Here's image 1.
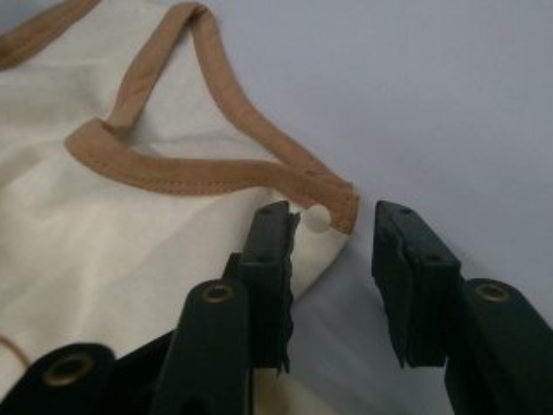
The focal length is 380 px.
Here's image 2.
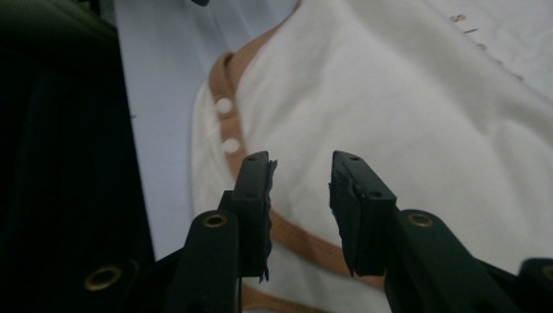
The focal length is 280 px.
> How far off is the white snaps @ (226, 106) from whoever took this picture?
Around 17.1 centimetres
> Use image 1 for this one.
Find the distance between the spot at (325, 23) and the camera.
Around 16.4 centimetres
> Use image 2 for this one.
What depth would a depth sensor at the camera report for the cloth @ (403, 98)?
Around 16.7 centimetres
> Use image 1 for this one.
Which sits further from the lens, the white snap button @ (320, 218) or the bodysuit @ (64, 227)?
The bodysuit
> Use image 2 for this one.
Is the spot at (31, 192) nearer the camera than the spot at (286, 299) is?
No
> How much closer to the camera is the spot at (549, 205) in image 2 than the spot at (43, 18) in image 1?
5.5 centimetres
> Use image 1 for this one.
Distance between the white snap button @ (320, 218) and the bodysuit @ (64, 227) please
Around 8.9 centimetres
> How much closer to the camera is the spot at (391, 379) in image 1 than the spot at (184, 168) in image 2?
5.5 centimetres
